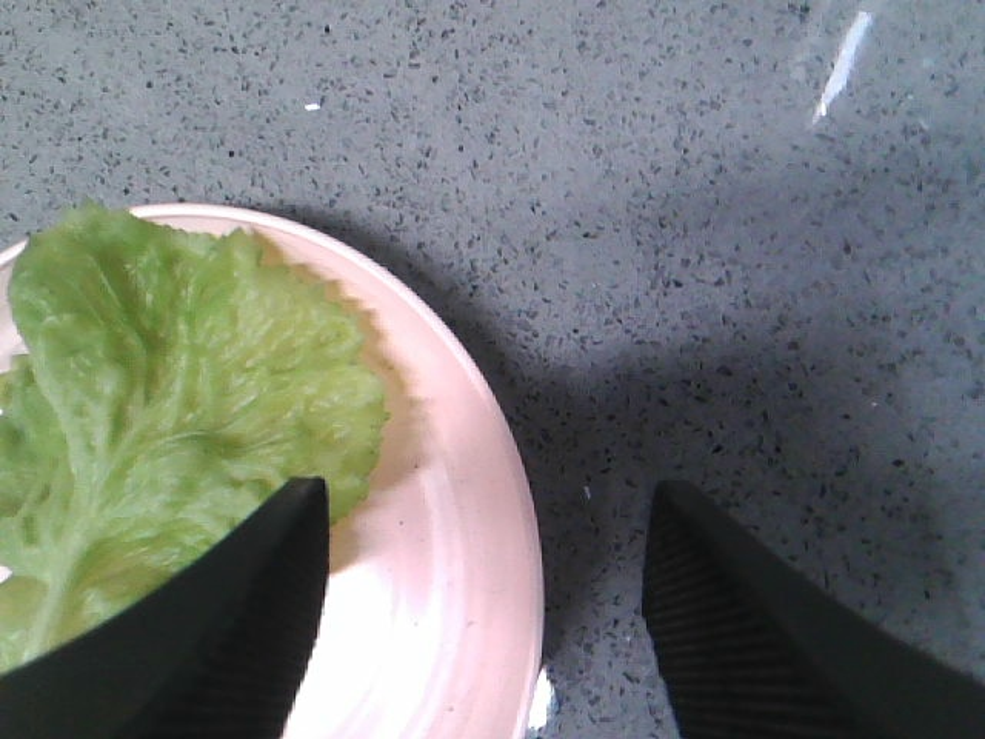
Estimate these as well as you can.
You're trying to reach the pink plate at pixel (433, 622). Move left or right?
Left.
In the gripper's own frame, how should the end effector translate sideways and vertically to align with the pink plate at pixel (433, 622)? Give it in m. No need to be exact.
0.01 metres left and 0.07 metres down.
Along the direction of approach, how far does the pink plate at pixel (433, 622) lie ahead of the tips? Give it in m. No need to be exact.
0.06 metres.
